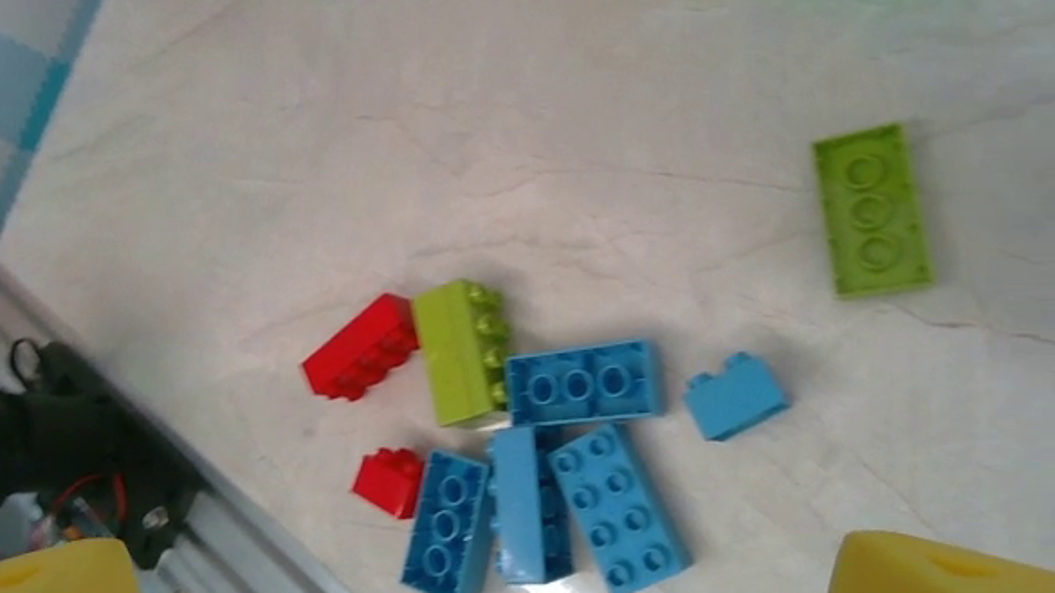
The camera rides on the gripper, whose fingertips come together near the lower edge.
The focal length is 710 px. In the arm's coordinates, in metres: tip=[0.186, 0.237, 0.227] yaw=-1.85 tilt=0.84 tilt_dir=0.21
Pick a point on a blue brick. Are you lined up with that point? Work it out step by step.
Blue brick: at (605, 482)
Going straight down, the gripper lands at: (739, 515)
Offset right in the picture ~ -0.047 m
Offset up in the picture ~ 0.014 m
Picture right, in the arm's axes = (cos(yaw), sin(yaw)) = (cos(-1.85), sin(-1.85)) = (-0.276, -0.961)
Picture up, in the arm's axes = (-sin(yaw), cos(yaw)) = (0.961, -0.276)
Move = offset right * picture right + offset up * picture up = -0.047 * (-0.276, -0.961) + 0.014 * (0.961, -0.276) = (0.026, 0.041) m
New position = tip + move = (0.186, 0.237) + (0.026, 0.041) = (0.212, 0.278) m
Length of the move = sqrt(0.026**2 + 0.041**2) = 0.049 m
Lined up (within 0.02 m)? 0.049 >= 0.02, so no
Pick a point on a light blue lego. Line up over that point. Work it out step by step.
Light blue lego: at (727, 402)
Going straight down, the gripper lands at: (739, 515)
Offset right in the picture ~ 0.005 m
Offset up in the picture ~ 0.041 m
Picture right, in the arm's axes = (cos(yaw), sin(yaw)) = (cos(-1.85), sin(-1.85)) = (-0.276, -0.961)
Picture up, in the arm's axes = (-sin(yaw), cos(yaw)) = (0.961, -0.276)
Move = offset right * picture right + offset up * picture up = 0.005 * (-0.276, -0.961) + 0.041 * (0.961, -0.276) = (0.038, -0.016) m
New position = tip + move = (0.186, 0.237) + (0.038, -0.016) = (0.224, 0.221) m
Length of the move = sqrt(0.038**2 + (-0.016)**2) = 0.041 m
Lined up already (within 0.02 m)? 0.041 >= 0.02, so no
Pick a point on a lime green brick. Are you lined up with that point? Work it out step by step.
Lime green brick: at (464, 330)
Going straight down, the gripper lands at: (739, 515)
Offset right in the picture ~ -0.106 m
Offset up in the picture ~ 0.082 m
Picture right, in the arm's axes = (cos(yaw), sin(yaw)) = (cos(-1.85), sin(-1.85)) = (-0.276, -0.961)
Picture up, in the arm's axes = (-sin(yaw), cos(yaw)) = (0.961, -0.276)
Move = offset right * picture right + offset up * picture up = -0.106 * (-0.276, -0.961) + 0.082 * (0.961, -0.276) = (0.108, 0.079) m
New position = tip + move = (0.186, 0.237) + (0.108, 0.079) = (0.294, 0.316) m
Length of the move = sqrt(0.108**2 + 0.079**2) = 0.134 m
Lined up (within 0.02 m)? 0.134 >= 0.02, so no
